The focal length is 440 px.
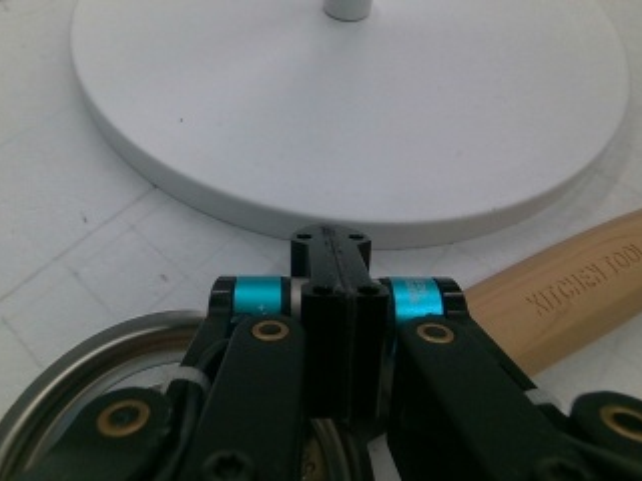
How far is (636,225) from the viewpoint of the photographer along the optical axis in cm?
12.0

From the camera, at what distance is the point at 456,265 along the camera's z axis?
0.409ft

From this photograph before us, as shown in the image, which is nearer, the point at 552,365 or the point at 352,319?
the point at 352,319

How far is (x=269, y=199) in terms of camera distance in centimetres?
11.7

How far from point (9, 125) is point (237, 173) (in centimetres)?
8.5

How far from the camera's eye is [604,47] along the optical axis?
17.3cm

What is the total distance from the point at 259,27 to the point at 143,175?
2.96 inches

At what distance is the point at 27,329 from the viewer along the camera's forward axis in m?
0.10

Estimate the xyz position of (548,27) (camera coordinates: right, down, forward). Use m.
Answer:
(0.089, -0.084, 0.179)

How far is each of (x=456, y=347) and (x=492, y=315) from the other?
4.0cm

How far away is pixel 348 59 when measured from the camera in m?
0.16

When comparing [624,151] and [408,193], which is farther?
[624,151]

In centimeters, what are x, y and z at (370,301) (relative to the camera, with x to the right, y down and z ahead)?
(0.8, 1.0, 7.0)

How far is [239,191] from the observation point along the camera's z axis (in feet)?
0.38

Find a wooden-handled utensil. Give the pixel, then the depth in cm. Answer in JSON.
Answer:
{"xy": [582, 291], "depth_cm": 10.5}

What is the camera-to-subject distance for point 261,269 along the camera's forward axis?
0.12 metres

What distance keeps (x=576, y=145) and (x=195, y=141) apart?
117mm

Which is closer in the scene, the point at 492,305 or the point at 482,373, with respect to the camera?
the point at 482,373
